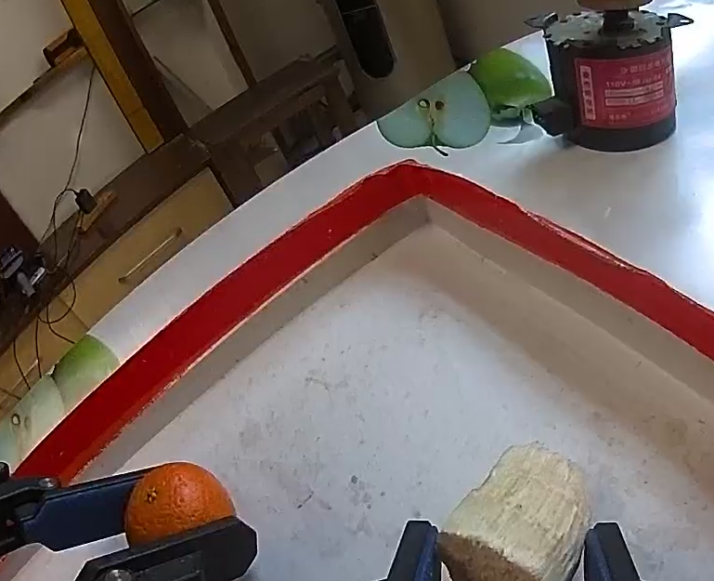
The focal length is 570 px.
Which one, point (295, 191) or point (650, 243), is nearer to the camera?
point (650, 243)

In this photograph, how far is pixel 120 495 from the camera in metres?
0.167

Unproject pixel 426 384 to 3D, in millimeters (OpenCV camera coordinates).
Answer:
(22, 30, 181)

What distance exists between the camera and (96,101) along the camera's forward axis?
5.828 feet

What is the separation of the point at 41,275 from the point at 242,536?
173.8cm

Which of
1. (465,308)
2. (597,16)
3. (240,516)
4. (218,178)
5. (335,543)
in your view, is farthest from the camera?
(218,178)

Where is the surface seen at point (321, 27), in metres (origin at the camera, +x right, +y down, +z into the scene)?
(-0.179, -0.967, 1.963)

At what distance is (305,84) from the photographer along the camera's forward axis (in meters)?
1.429

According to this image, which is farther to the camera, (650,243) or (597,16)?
(597,16)

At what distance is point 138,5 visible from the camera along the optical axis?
5.421 ft

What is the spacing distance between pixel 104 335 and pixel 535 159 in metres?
0.218

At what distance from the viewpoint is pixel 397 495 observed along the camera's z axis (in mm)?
157

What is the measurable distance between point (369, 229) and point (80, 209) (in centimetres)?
175.4

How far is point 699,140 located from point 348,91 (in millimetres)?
1859

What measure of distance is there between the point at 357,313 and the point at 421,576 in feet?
0.440

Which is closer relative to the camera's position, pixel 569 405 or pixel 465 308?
pixel 569 405

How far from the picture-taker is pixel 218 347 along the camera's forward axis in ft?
0.739

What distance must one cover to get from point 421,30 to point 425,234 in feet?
5.838

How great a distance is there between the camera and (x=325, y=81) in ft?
4.708

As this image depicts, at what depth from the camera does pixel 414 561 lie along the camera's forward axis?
0.097m

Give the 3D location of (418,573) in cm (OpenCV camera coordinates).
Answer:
(0.9, 5.0, 9.3)

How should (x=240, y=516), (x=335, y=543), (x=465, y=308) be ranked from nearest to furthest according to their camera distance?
(x=335, y=543) < (x=240, y=516) < (x=465, y=308)

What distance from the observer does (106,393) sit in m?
0.210
